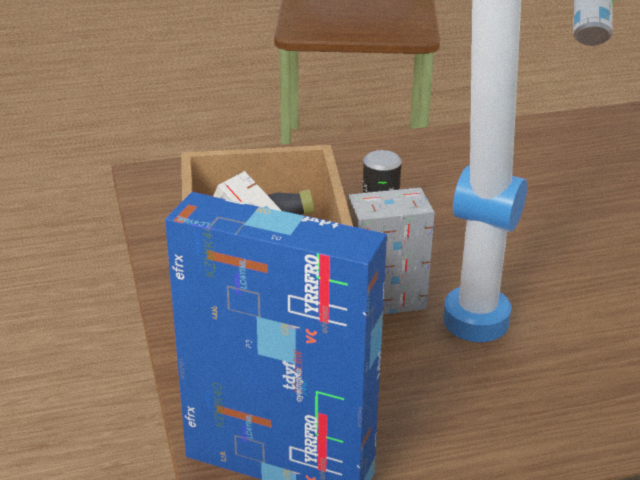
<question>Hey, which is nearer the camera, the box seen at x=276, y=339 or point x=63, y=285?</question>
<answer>the box seen at x=276, y=339</answer>
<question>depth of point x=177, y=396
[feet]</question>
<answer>4.0 feet</answer>
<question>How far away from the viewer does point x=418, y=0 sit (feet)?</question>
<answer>9.7 feet</answer>
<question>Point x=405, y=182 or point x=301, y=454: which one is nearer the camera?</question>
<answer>point x=301, y=454</answer>
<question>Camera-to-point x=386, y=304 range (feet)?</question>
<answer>4.5 feet</answer>
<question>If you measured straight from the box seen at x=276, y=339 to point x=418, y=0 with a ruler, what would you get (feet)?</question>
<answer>7.0 feet</answer>
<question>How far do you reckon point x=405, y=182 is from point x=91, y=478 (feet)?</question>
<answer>3.0 feet</answer>
